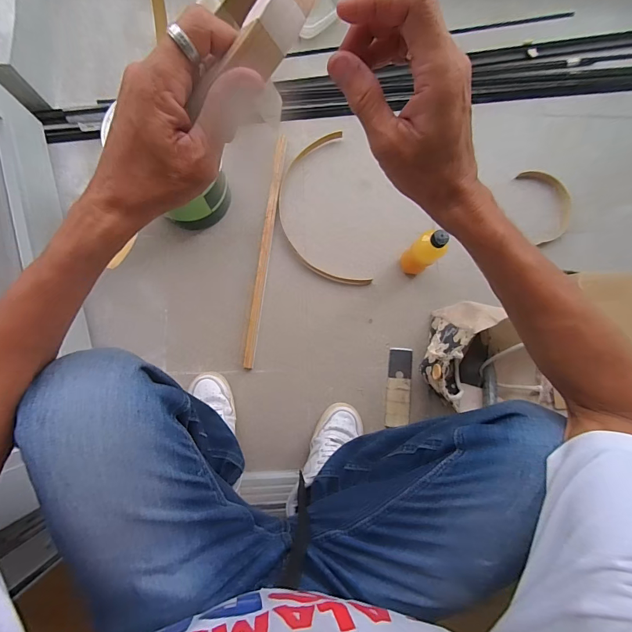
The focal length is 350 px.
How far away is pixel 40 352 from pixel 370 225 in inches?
26.25

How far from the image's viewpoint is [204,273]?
769 millimetres

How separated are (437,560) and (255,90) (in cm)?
43.2

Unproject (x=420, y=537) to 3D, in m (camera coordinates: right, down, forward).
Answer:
(0.107, 0.226, 0.356)

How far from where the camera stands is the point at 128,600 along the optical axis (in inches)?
11.79

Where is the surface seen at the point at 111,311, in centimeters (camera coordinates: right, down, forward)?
(-42.4, -1.0, 72.3)

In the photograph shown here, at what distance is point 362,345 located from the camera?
76.3 centimetres

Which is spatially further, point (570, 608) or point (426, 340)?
point (426, 340)

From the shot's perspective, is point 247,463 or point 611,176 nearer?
point 247,463

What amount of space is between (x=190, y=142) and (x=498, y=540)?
403 mm

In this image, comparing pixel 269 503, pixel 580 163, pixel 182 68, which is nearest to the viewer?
pixel 182 68

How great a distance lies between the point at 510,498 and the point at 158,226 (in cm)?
77.3

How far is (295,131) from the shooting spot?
31.59 inches

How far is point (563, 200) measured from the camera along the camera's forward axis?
0.80 metres

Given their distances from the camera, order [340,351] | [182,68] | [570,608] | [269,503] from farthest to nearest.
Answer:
1. [340,351]
2. [269,503]
3. [570,608]
4. [182,68]

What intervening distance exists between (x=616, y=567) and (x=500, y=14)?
1.25 metres

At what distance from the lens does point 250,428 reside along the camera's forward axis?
0.72 meters

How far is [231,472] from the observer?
0.56 meters

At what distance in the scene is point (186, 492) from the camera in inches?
12.49

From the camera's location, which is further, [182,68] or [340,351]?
[340,351]

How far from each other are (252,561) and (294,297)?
0.48m

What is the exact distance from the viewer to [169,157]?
0.682ft

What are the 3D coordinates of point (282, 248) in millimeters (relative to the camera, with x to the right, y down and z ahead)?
(-72, -147, 754)
